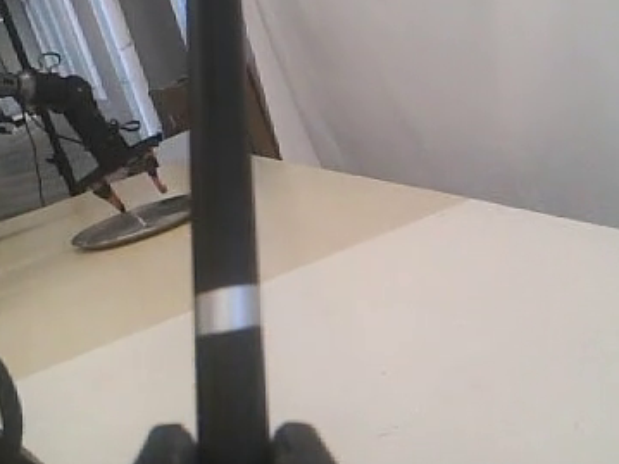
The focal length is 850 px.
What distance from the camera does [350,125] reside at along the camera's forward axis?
5.531 ft

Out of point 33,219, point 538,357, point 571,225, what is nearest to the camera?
point 538,357

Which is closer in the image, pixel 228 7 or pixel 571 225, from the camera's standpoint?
pixel 228 7

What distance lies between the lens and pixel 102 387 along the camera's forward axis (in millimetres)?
745

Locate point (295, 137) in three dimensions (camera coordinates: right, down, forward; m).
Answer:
(-0.034, -0.229, 2.072)

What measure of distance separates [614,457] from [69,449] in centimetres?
39.2

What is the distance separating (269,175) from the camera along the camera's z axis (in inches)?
62.93

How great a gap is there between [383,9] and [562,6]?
0.471 m

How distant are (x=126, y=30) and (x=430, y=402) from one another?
3.690 metres

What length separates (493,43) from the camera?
1076 millimetres

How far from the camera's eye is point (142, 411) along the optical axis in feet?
2.185

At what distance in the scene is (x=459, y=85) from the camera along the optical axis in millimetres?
1196

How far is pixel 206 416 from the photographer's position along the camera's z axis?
10.4 centimetres

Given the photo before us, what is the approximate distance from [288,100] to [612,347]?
1.548m

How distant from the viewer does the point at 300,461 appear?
101 millimetres

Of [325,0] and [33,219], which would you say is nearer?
[325,0]

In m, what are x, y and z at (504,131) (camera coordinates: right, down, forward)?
(0.244, -0.126, 1.119)

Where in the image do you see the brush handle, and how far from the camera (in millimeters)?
[219, 195], 113 millimeters
